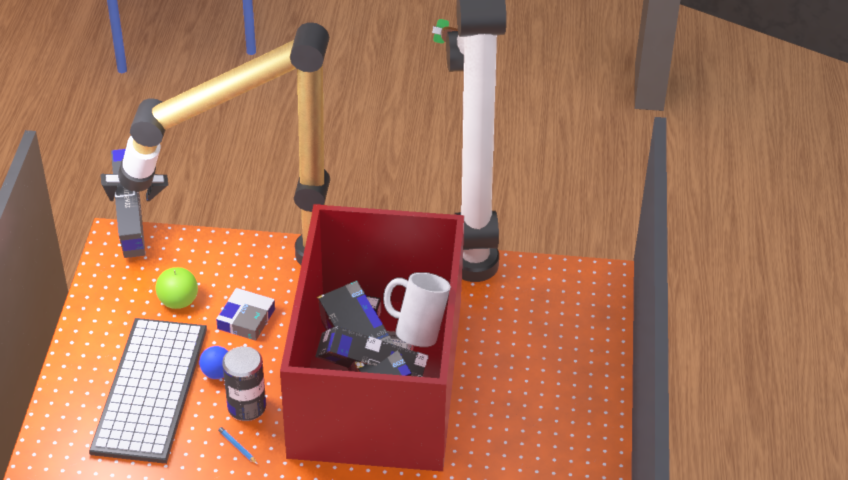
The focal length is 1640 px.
Q: Depth of the keyboard near (x=149, y=391) from the viewer? [centimeters] Round it. Spell it out.
A: Two hundred seventy-eight centimetres.
Q: distance from camera to the mug near (x=419, y=308)? [centimeters] Round it. Spell it out.
A: Two hundred sixty-six centimetres.
Q: The ball near (x=213, y=362) to the keyboard near (x=149, y=391), how far? [centimeters] Round it. Spell it out.
A: Twelve centimetres.
Q: For this image, determine the depth of the ball near (x=213, y=362). [centimeters] Round it. Spell it out.
A: Two hundred seventy-nine centimetres.
Q: Need the closer of the surface at (x=319, y=457) and the surface at (x=123, y=51) to the camera.
A: The surface at (x=319, y=457).
Q: How long would a straight line from the surface at (x=123, y=51) to the box near (x=245, y=314) be? [centimeters] Round it. Spell it out.
A: Two hundred three centimetres.
Q: is the box near (x=245, y=314) more distant from the lens than the surface at (x=259, y=49)
A: No.
Q: How far from the camera would you say the surface at (x=160, y=425) is? [centimeters] Round it. Spell it out.
A: Two hundred seventy-four centimetres.
